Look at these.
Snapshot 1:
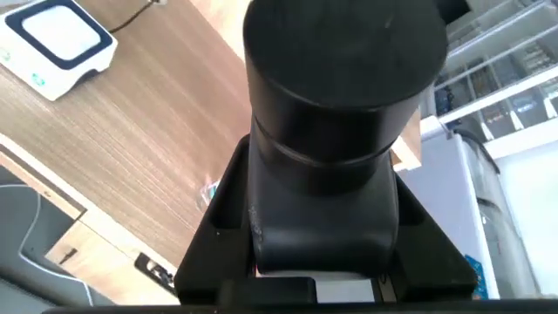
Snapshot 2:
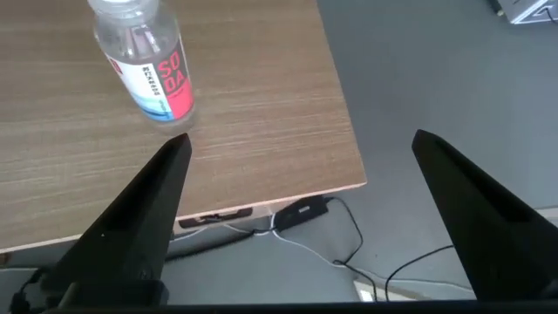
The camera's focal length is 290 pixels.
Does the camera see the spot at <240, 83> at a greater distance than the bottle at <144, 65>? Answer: yes
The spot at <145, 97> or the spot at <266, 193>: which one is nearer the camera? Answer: the spot at <145, 97>
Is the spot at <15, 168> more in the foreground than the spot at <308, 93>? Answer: yes
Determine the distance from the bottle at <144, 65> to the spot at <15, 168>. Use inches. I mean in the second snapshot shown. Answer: 8.9 inches
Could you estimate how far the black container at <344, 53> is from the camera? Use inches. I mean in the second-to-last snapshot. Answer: 2.0 inches
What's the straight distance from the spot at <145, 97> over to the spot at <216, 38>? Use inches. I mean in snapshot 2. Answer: 7.4 inches
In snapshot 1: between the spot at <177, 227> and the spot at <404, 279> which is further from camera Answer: the spot at <177, 227>
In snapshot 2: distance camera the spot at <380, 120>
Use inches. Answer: 51.2 inches
